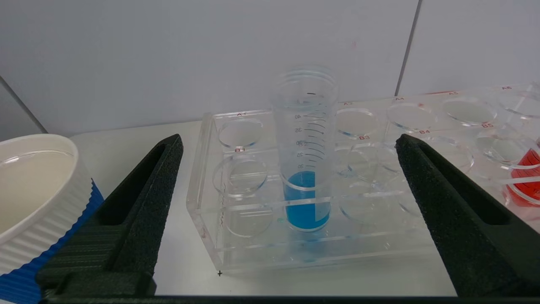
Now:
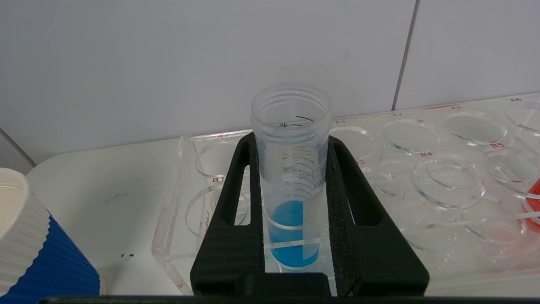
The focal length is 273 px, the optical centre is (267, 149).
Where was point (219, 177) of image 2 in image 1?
[240, 148]
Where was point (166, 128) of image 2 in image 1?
[189, 106]
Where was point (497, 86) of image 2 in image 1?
[490, 74]
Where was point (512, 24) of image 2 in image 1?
[504, 17]
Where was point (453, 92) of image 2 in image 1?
[450, 79]
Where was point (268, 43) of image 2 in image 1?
[287, 29]
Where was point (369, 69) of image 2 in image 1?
[376, 56]
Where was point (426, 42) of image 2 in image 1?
[427, 32]
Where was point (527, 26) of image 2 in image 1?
[518, 20]
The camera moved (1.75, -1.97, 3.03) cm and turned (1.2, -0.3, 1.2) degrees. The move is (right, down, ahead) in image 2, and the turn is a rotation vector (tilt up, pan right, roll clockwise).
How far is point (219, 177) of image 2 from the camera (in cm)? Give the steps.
In image 1: (240, 148)
Lens distortion: small
Corrected for the turn = (240, 148) rotated by (-1.2, 0.3, -1.2) degrees = (241, 154)
Parallax in y = 154 - 177 = -23 px
Pixels from centre = 154 - 149 = 5 px
Depth = (focal length * move down - pixels from centre * move ahead) / parallax = (273 * (-1.97) - 5 * 3.03) / (-23) = (-537.81 - 15.15) / (-23) = -552.96 / (-23) = 24.0 cm
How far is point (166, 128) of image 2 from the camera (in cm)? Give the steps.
In image 1: (189, 106)
Lens distortion: small
Corrected for the turn = (189, 106) rotated by (-1.2, 0.3, -1.2) degrees = (190, 114)
Parallax in x = 190 - 166 = 24 px
Pixels from centre = 190 - 267 = -77 px
Depth = (focal length * move right - pixels from centre * move ahead) / parallax = (273 * 1.75 - (-77) * 3.03) / 24 = (477.75 - (-233.31)) / 24 = 711.06 / 24 = 29.6 cm
